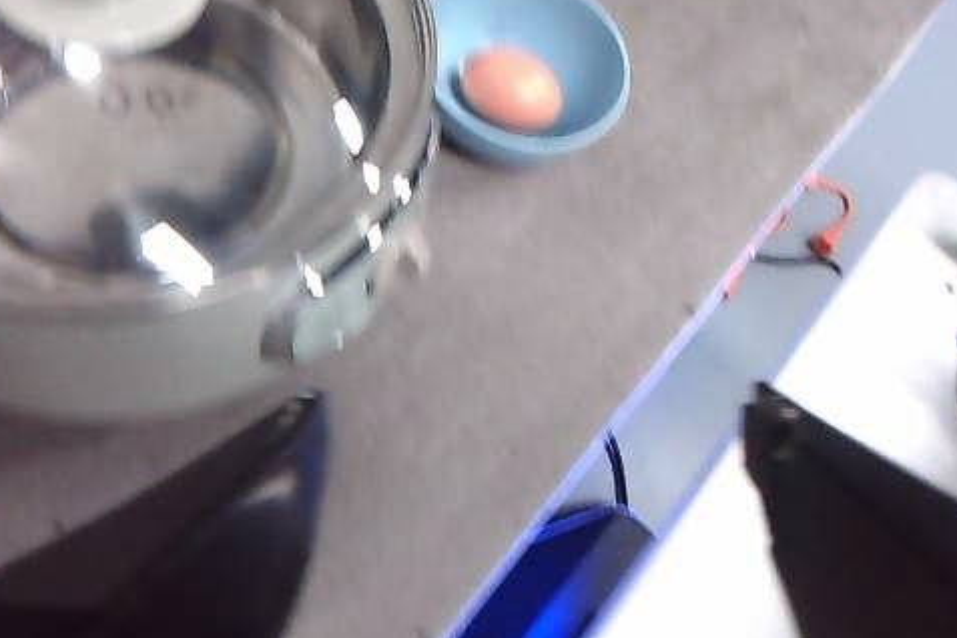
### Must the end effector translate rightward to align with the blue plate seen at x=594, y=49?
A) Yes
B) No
A

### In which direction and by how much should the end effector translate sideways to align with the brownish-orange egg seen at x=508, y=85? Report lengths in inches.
left 0.6 inches

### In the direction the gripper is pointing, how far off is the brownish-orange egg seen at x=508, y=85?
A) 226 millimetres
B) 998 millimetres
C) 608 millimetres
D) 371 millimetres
D

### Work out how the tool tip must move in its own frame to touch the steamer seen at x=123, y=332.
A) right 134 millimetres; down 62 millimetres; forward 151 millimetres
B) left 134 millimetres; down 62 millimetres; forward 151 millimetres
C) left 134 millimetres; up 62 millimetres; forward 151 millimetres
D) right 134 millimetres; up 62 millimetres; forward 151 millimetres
B

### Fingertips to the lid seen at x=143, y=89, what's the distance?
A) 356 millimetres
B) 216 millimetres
A

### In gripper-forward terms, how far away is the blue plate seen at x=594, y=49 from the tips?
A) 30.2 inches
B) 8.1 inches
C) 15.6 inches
C

